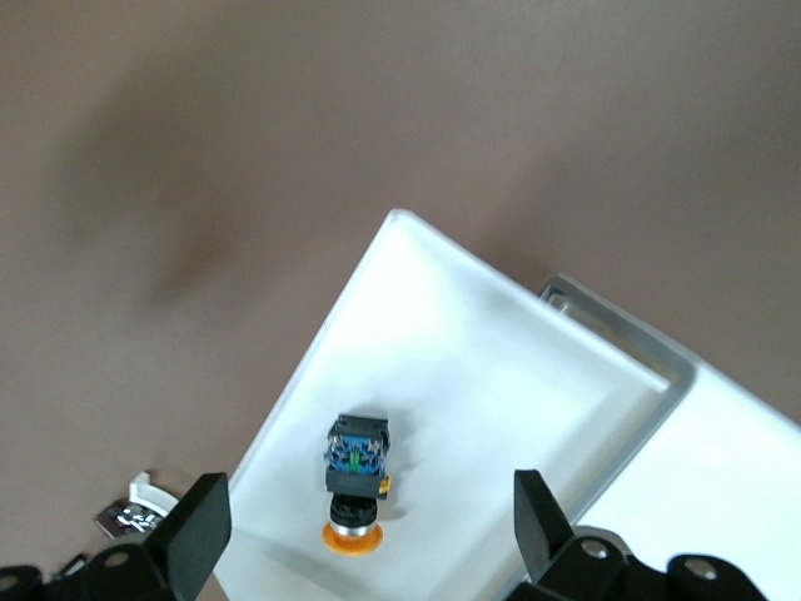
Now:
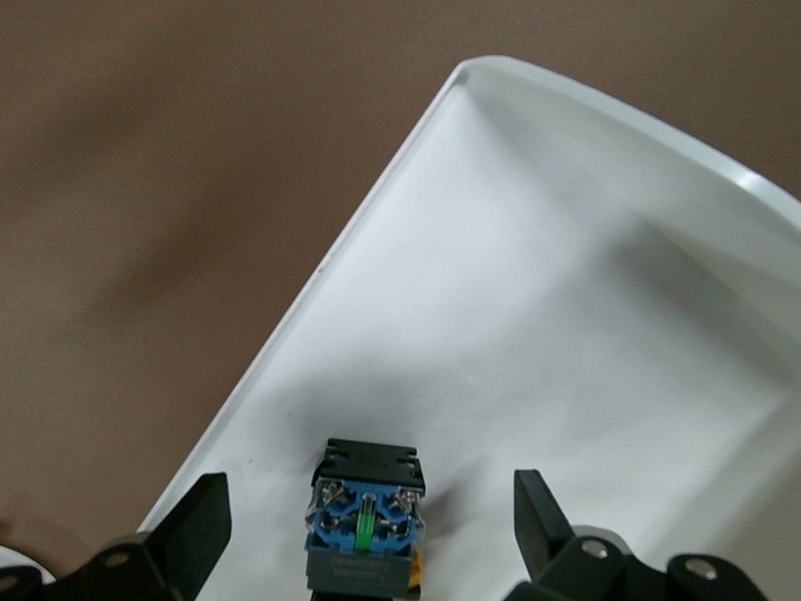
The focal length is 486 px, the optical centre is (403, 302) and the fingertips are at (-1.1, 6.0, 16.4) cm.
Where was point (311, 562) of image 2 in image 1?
[327, 478]
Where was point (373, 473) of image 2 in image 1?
[358, 432]
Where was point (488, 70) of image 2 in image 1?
[406, 216]
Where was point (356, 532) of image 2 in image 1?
[349, 463]
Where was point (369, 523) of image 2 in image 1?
[356, 458]
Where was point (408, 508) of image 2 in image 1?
[376, 451]
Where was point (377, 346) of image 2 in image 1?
[362, 362]
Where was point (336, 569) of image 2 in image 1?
[340, 481]
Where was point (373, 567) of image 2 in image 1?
[359, 481]
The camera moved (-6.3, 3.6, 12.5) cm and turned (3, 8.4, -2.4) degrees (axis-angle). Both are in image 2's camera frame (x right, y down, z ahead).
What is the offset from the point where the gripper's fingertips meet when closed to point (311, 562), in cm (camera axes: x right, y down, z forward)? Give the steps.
Same point in image 1: (327, 478)
Lens distortion: small
With the camera's turn undone = (327, 478) rotated by (-3, -8.4, 2.4) degrees = (241, 509)
Shift in x = 241 − 311 = -70 px
Pixels from centre = 241 − 403 = -162 px
Depth = (focal length × move right − pixels from centre × move ahead) ÷ shift = (486 × (-6.3) − (-162) × 12.5) ÷ (-70) = (-3061.8 − (-2025)) ÷ (-70) = -1036.8 ÷ (-70) = 14.8 cm
Right of the camera ≈ -2.9 cm
Down from the camera ≈ 8.0 cm
Offset = (right, down, depth) − fingertips = (-2.9, 8.0, 14.8) − (-1.1, 6.0, 16.4) = (-1.8, 2.0, -1.6) cm
Would the fingertips close on that exact spot? no
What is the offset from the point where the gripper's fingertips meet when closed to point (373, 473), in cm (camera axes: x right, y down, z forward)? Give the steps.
Same point in image 1: (358, 432)
Lens distortion: small
With the camera's turn undone = (358, 432) rotated by (-3, -8.4, 2.4) degrees = (277, 460)
Shift in x = 277 − 373 = -96 px
Pixels from centre = 277 − 403 = -126 px
Depth = (focal length × move right − pixels from centre × move ahead) ÷ shift = (486 × (-6.3) − (-126) × 12.5) ÷ (-96) = (-3061.8 − (-1575)) ÷ (-96) = -1486.8 ÷ (-96) = 15.5 cm
Right of the camera = (x − centre x) × depth ÷ focal length = (373 − 403) × 15.5 ÷ 486 = -1.0 cm
Down from the camera = (y − centre y) × depth ÷ focal length = (473 − 302) × 15.5 ÷ 486 = 5.5 cm
Offset = (right, down, depth) − fingertips = (-1.0, 5.5, 15.5) − (-1.1, 6.0, 16.4) = (0.1, -0.5, -0.9) cm
Would the fingertips close on that exact spot? yes
